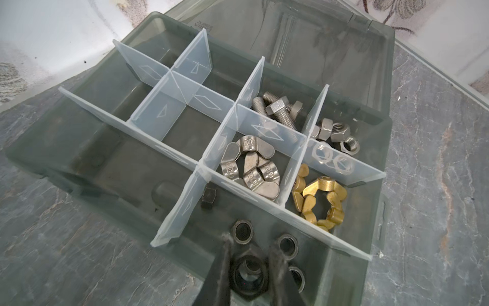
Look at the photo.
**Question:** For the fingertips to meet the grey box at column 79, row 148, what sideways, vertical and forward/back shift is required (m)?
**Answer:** 0.183 m left, then 0.007 m up, then 0.107 m forward

